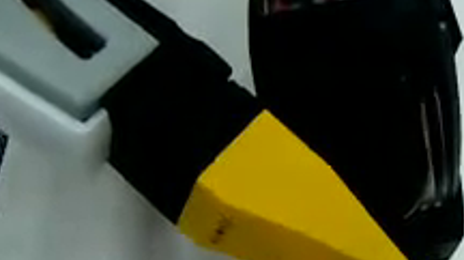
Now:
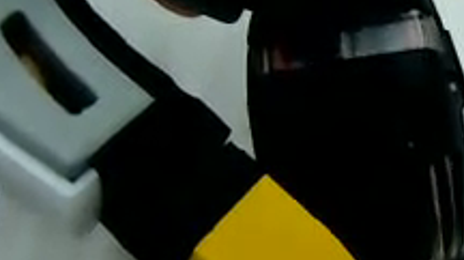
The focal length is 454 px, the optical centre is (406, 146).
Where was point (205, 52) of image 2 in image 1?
[208, 3]
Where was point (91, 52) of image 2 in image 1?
[99, 1]
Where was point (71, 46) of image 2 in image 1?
out of view
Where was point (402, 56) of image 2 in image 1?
out of view
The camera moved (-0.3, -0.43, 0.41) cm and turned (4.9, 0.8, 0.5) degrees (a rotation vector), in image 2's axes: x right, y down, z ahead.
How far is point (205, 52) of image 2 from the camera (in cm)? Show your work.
Same point in image 1: (208, 3)
Lens distortion: too large to triangulate
Depth by eye ~ 21.3 cm
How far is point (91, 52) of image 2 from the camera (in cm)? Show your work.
Same point in image 1: (99, 1)
Lens distortion: too large to triangulate
Depth by eye ~ 6.6 cm
